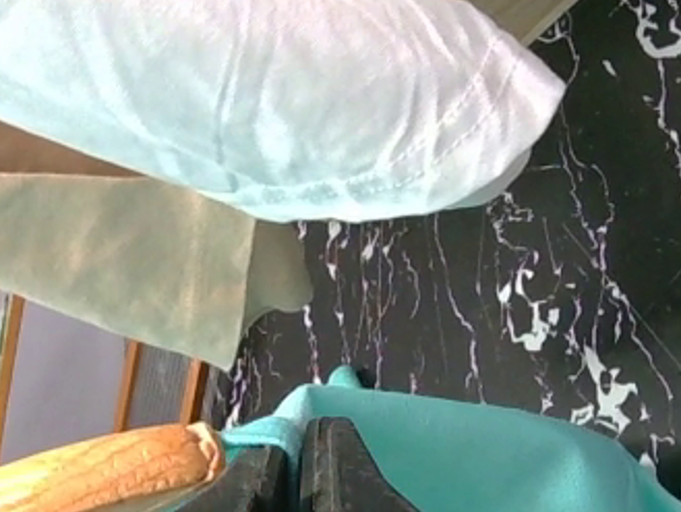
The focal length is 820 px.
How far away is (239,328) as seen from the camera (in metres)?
0.31

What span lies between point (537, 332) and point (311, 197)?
0.18 meters

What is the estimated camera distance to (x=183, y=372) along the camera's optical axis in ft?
2.32

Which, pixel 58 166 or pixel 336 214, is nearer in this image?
pixel 336 214

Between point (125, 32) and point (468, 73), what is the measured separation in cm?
7.7

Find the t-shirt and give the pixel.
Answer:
[512,479]

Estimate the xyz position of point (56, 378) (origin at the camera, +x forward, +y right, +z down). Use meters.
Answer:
(0.823, -0.289, 0.125)

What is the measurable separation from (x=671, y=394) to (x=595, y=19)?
0.17m

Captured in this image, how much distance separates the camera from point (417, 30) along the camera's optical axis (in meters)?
0.20

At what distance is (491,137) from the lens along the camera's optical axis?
198 mm

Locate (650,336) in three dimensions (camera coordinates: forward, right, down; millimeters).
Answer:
(309, 119, 31)

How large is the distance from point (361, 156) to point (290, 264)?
0.440 feet

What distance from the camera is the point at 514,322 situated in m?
0.37

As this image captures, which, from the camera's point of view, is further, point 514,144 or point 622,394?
point 622,394

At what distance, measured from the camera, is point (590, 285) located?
0.34 metres

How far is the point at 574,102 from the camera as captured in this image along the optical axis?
36.7 centimetres

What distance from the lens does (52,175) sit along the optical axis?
25.8 cm

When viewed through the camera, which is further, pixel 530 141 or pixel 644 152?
pixel 644 152
